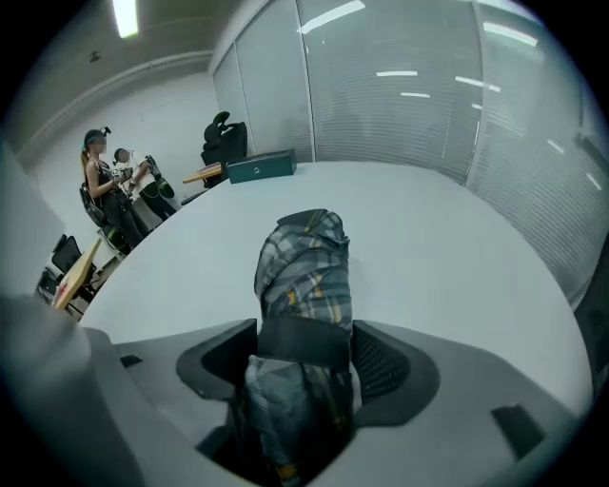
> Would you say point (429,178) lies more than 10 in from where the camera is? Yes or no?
yes
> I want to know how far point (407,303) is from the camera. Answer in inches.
4.6 in
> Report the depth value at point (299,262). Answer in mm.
96 mm
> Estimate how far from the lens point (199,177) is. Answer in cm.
100.7 cm
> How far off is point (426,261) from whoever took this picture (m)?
0.153 m
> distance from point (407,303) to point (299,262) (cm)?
11.7 cm
